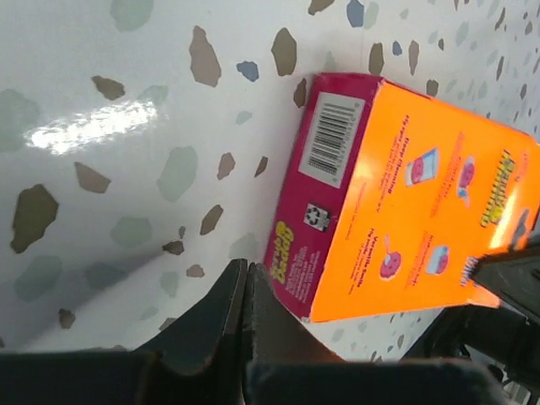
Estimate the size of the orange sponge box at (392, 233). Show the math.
True size ≈ 10.1 cm
Edges: (361, 315), (443, 103)
Size in the image = sqrt((443 - 361)^2 + (315 - 103)^2) = 227 px
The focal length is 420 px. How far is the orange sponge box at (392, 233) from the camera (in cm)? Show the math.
Distance = focal length * true size / size in the image = 420 * 10.1 / 227 = 18.7 cm
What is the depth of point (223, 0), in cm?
14.1
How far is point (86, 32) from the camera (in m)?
0.113
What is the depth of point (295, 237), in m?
0.185
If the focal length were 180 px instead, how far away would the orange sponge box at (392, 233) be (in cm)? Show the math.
Distance = focal length * true size / size in the image = 180 * 10.1 / 227 = 8.0 cm
